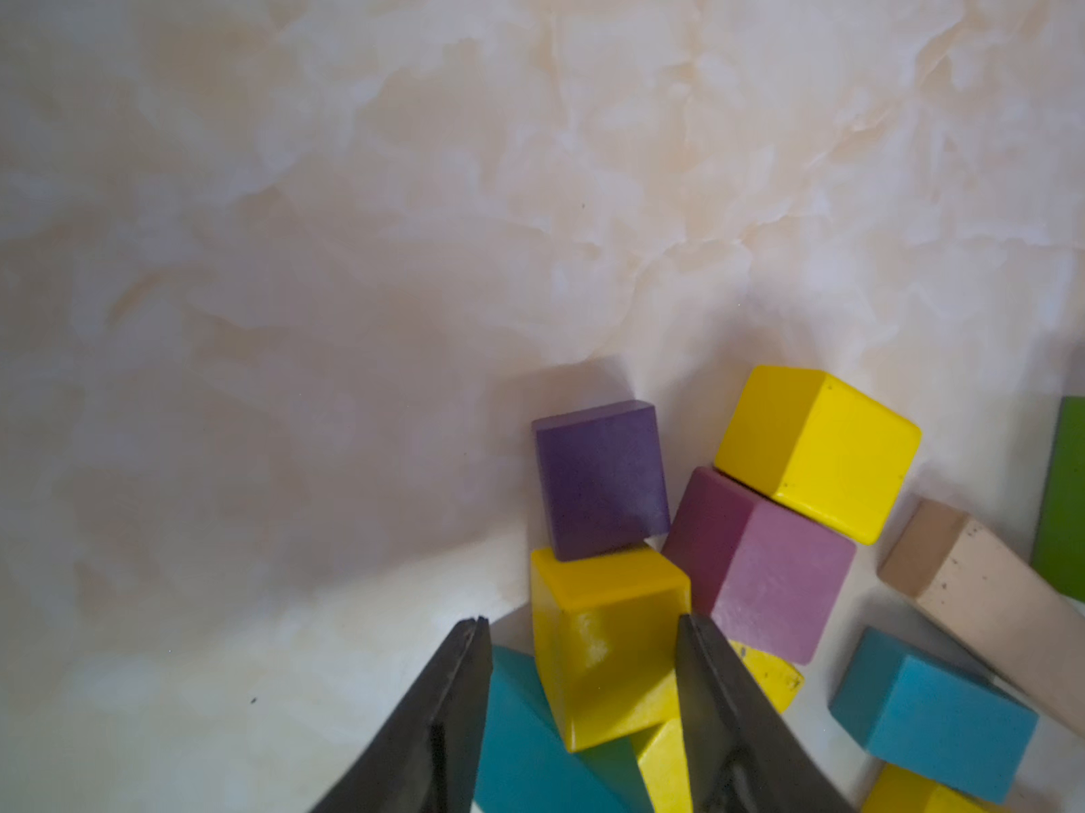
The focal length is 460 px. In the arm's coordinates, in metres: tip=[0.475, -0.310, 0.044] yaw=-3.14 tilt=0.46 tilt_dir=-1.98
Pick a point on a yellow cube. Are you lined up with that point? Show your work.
Yellow cube: pixel (607, 655)
Where the gripper would land: (578, 646)
Offset right in the picture ≈ 0.005 m
Offset up in the picture ≈ 0.000 m
Picture right, in the arm's axes = (cos(yaw), sin(yaw)) = (cos(-3.14), sin(-3.14)) = (-1.000, -0.002)
Picture up, in the arm's axes = (-sin(yaw), cos(yaw)) = (0.002, -1.000)
Move = offset right × picture right + offset up × picture up = 0.005 × (-1.000, -0.002) + 0.000 × (0.002, -1.000) = (-0.005, 0.000) m
Target = tip + move = (0.475, -0.310) + (-0.005, 0.000) = (0.470, -0.310) m
Distance to move = √((-0.005)² + 0.000²) = 0.005 m
Lined up (within 0.02 m)? 0.005 < 0.02, so yes
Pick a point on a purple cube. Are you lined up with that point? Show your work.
Purple cube: pixel (597, 486)
Where the gripper would land: (578, 646)
Offset right in the picture ≈ 0.008 m
Offset up in the picture ≈ 0.028 m
Picture right, in the arm's axes = (cos(yaw), sin(yaw)) = (cos(-3.14), sin(-3.14)) = (-1.000, -0.002)
Picture up, in the arm's axes = (-sin(yaw), cos(yaw)) = (0.002, -1.000)
Move = offset right × picture right + offset up × picture up = 0.008 × (-1.000, -0.002) + 0.028 × (0.002, -1.000) = (-0.008, -0.028) m
Target = tip + move = (0.475, -0.310) + (-0.008, -0.028) = (0.467, -0.338) m
Distance to move = √((-0.008)² + (-0.028)²) = 0.029 m
Lined up (within 0.02 m)? 0.029 ≥ 0.02, so no
